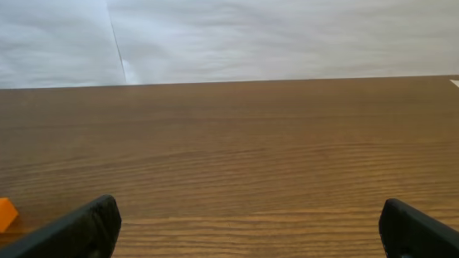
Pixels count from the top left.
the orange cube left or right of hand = left
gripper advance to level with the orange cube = 10.5 centimetres
